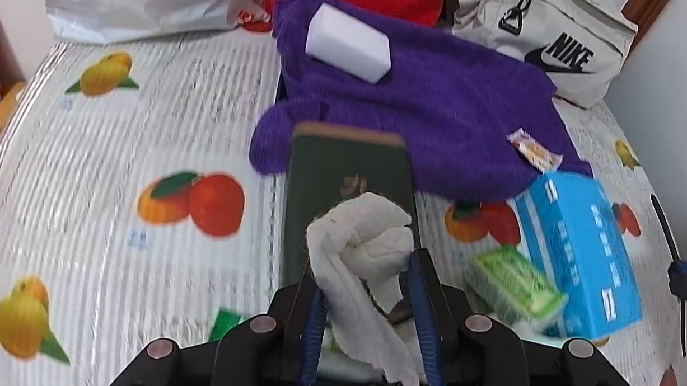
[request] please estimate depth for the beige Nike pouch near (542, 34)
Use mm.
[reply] About 403 mm from the camera.
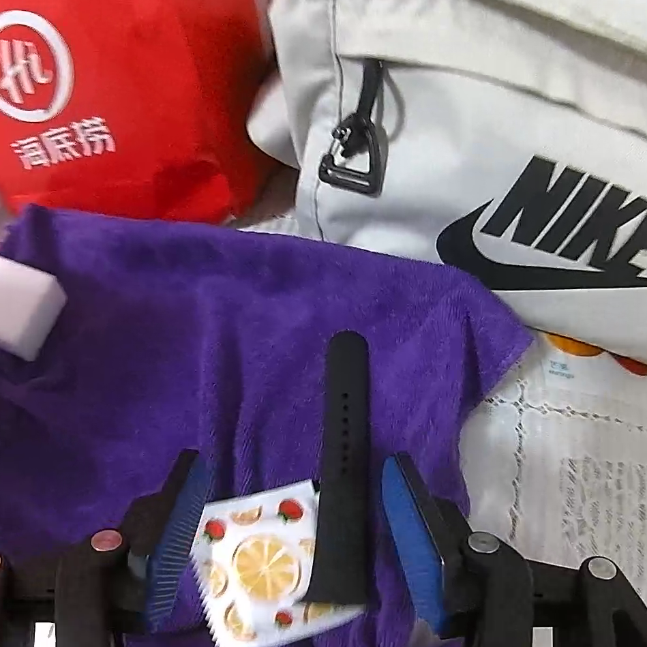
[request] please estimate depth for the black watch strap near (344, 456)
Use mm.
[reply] About 182 mm from the camera.
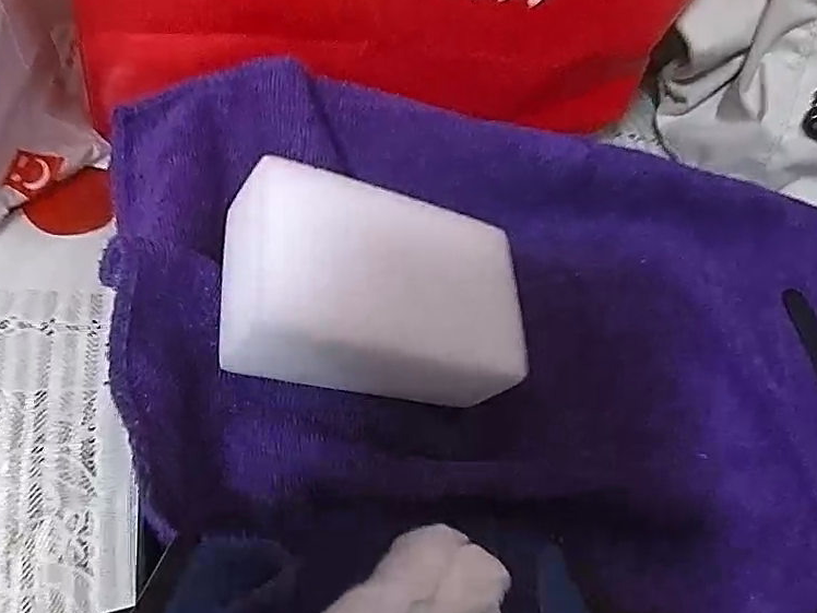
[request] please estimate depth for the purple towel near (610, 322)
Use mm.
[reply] About 242 mm from the camera.
